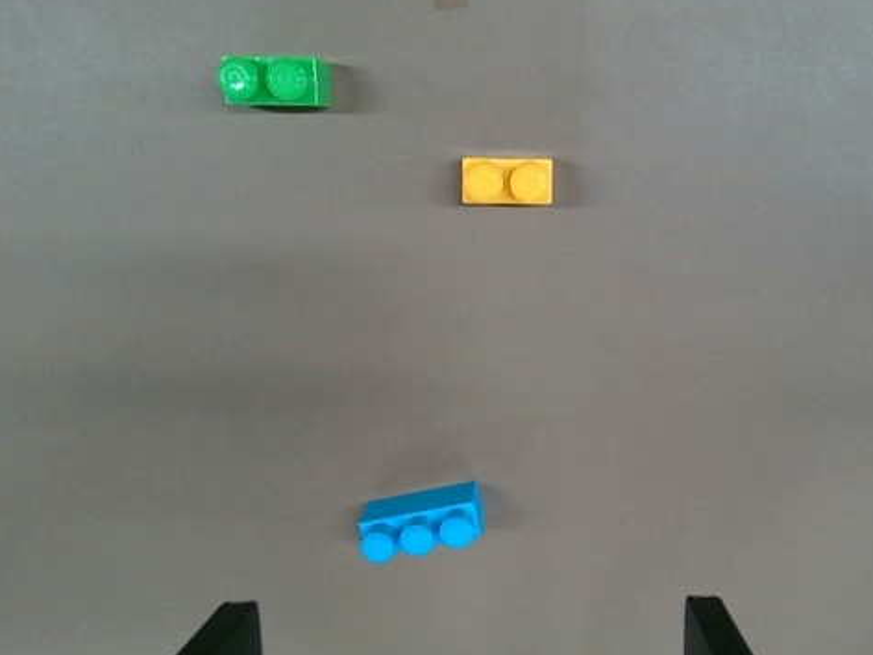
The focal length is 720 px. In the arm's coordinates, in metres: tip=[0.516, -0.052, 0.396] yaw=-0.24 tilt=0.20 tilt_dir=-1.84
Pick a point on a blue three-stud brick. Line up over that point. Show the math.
Blue three-stud brick: pixel (418, 524)
Going straight down, the gripper lands at: (510, 270)
Gap right in the picture ≈ -0.076 m
Gap up in the picture ≈ -0.193 m
Picture right, in the arm's axes = (cos(yaw), sin(yaw)) = (cos(-0.24), sin(-0.24)) = (0.971, -0.238)
Picture up, in the arm's axes = (-sin(yaw), cos(yaw)) = (0.238, 0.971)
Move = gap right × picture right + gap up × picture up = -0.076 × (0.971, -0.238) + (-0.193) × (0.238, 0.971) = (-0.120, -0.169) m
Target = tip + move = (0.516, -0.052) + (-0.120, -0.169) = (0.396, -0.221) m
Length of the move = √((-0.120)² + (-0.169)²) = 0.207 m
Already lined up (within 0.02 m)? 0.207 ≥ 0.02, so no
